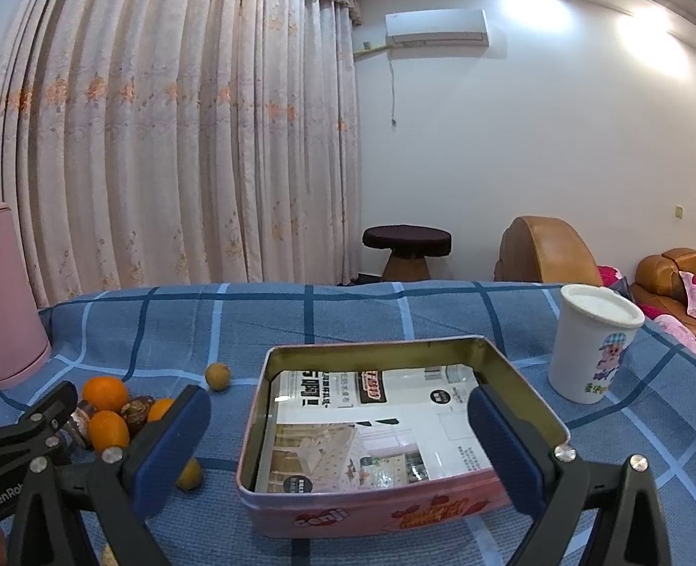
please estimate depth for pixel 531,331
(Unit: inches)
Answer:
12.6 inches
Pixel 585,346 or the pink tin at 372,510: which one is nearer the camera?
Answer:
the pink tin at 372,510
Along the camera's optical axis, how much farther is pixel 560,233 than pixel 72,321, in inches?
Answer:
31.4 inches
